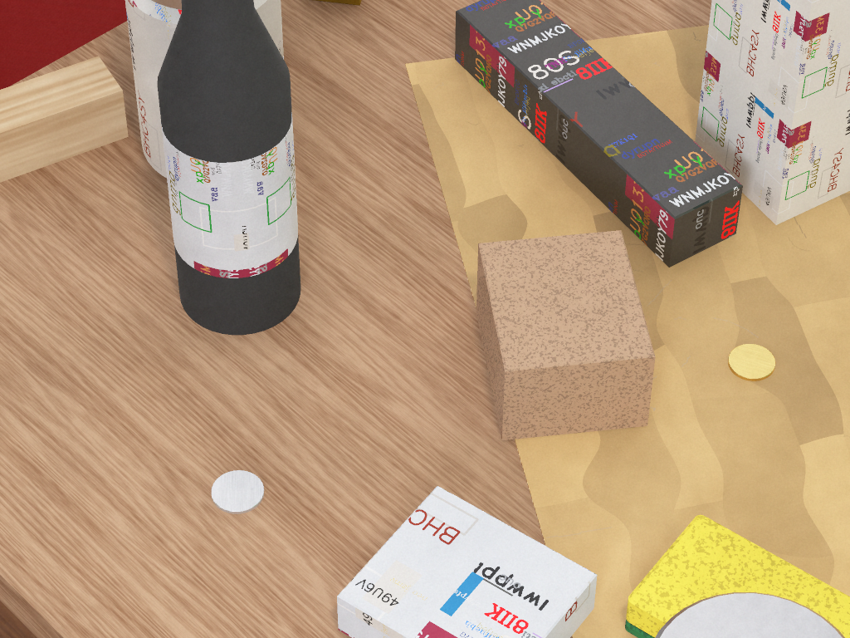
Q1. Is the separation between the spot at (490, 520) and the camera under 600 millimetres?
A) Yes
B) No
A1. B)

Q2. depth from camera for the spot at (788, 135)
A) 590 millimetres
B) 1142 millimetres
C) 2211 millimetres
A2. B)

Q3. Which is at a greater distance from the camera, the box at pixel (599, 126) or the spot at (561, 562)?
A) the box at pixel (599, 126)
B) the spot at (561, 562)
A3. A)

Q4. Along the viewing direction, how far away is the coin at pixel (237, 492)?
A) 1855 millimetres
B) 1067 millimetres
A4. B)

Q5. How much distance separates the camera from the spot at (800, 594)?
A) 2052 millimetres
B) 1001 millimetres
A5. B)

Q6. What distance separates the spot at (298, 86) from the camera?
A) 1259 millimetres
B) 397 millimetres
C) 584 millimetres
D) 857 millimetres
A6. A)

Q7. please estimate depth for the spot at (571, 91)
A) 1203 millimetres
B) 2241 millimetres
C) 645 millimetres
D) 346 millimetres
A7. A)

